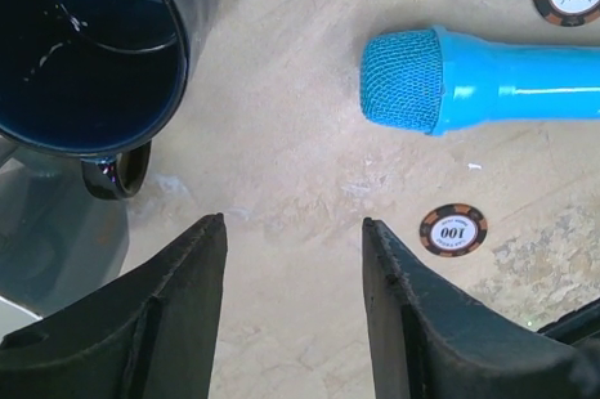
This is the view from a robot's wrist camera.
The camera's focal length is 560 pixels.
Q1. In the picture, is moving to the grey mug @ <14, 241> from the centre a move away from or towards the right edge?
A1. Away from

Q2. Suppose the image is cut down the middle and the two halves trade places. Would the dark blue mug @ <67, 17> then sit in the right-hand half?
A2. Yes

